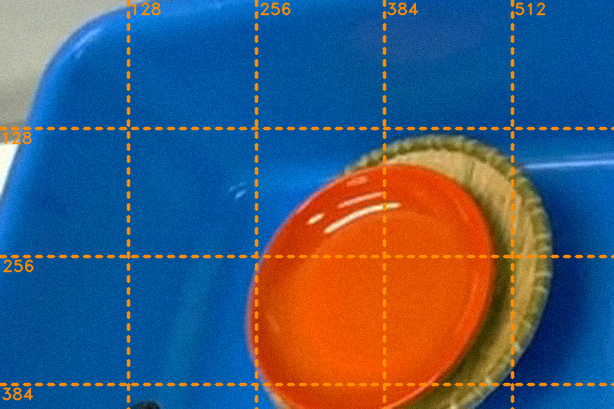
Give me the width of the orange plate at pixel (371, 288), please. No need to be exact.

Approximately 15 cm

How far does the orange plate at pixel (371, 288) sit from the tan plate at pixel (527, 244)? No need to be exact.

Approximately 9 cm

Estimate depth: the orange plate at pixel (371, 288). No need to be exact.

Approximately 48 cm

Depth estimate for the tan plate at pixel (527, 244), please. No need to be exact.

Approximately 45 cm

